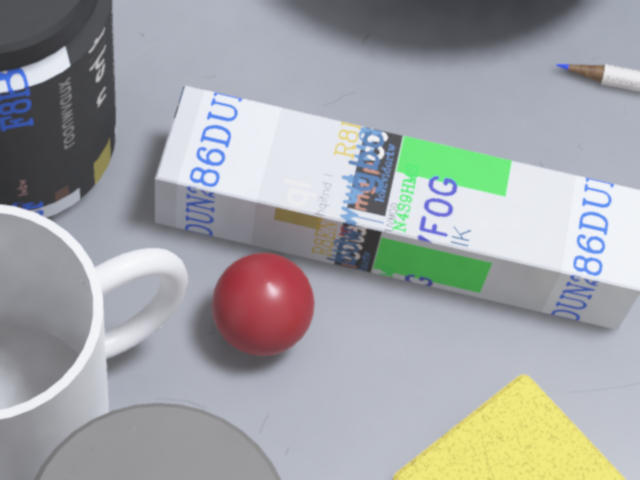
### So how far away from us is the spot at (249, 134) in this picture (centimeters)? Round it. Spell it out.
sixty-three centimetres

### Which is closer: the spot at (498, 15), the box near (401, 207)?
the box near (401, 207)

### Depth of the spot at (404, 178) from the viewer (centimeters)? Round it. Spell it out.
sixty-three centimetres

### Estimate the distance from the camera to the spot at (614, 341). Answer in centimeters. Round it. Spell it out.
sixty-four centimetres

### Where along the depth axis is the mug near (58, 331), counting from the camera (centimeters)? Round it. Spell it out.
sixty-one centimetres

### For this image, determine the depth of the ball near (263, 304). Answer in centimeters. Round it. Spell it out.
fifty-nine centimetres

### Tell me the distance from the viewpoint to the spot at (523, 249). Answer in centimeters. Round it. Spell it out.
sixty-two centimetres

